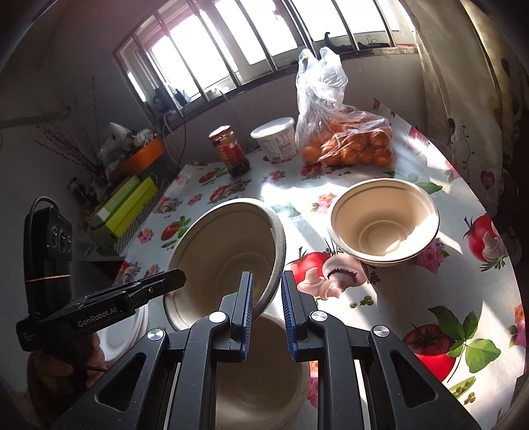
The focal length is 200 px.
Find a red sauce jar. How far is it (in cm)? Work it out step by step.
Location: (223, 139)
Endpoints: (220, 156), (239, 145)
Size in pixels = √((239 - 220)² + (156 - 145)²) = 22 px
Actual size ≈ 5.8 cm
Depth = focal length · actual size / size in pixels = 200 · 5.8 / 22 = 52.7 cm
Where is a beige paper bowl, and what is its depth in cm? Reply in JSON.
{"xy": [261, 393], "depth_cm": 15.4}
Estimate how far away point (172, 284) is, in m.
0.17
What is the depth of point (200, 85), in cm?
60.1
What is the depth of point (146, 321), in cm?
28.4
